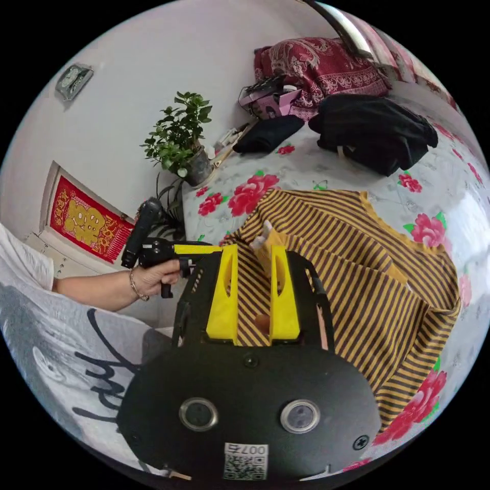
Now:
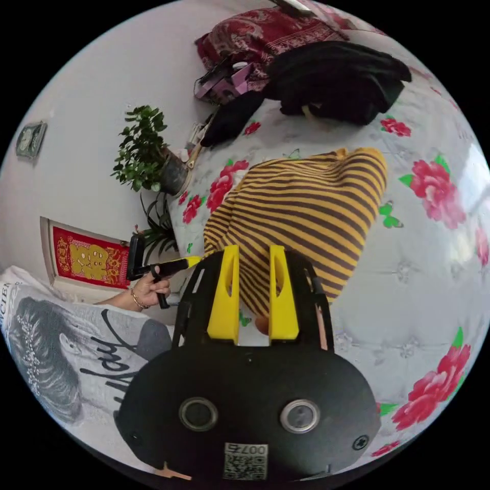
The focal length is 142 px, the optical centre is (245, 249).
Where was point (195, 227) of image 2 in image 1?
[211, 221]
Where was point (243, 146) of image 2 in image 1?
[275, 163]
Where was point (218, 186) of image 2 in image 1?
[243, 191]
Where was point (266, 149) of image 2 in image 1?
[297, 172]
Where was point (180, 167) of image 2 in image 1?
[208, 162]
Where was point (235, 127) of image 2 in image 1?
[270, 143]
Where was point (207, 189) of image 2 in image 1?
[232, 190]
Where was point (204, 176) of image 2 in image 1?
[230, 178]
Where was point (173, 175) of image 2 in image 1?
[200, 167]
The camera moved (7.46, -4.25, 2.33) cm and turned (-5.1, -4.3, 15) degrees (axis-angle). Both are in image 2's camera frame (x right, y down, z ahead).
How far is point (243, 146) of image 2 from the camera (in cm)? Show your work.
Same point in image 1: (275, 163)
Lens distortion: too large to triangulate
Estimated depth: about 51.2 cm
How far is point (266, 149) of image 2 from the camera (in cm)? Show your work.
Same point in image 1: (297, 172)
Lens distortion: too large to triangulate
Estimated depth: about 42.1 cm
